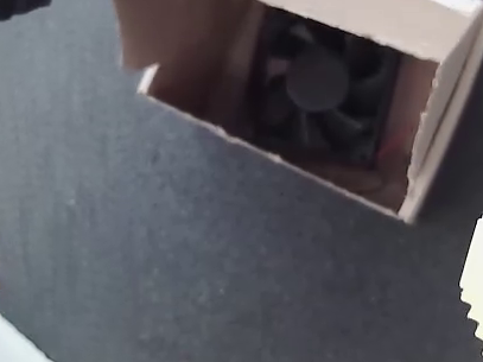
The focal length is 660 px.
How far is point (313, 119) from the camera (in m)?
0.430
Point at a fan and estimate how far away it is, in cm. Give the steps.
Position in the image: (324, 78)
Endpoints: (252, 74), (388, 112)
Span in pixels = √((388 − 252)² + (112 − 74)²) = 141 px
Real span ≈ 9.6 cm
Depth = focal length × real span ÷ span in pixels = 660 × 9.6 ÷ 141 = 44.9 cm
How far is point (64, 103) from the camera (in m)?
0.509
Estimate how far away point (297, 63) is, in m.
0.429
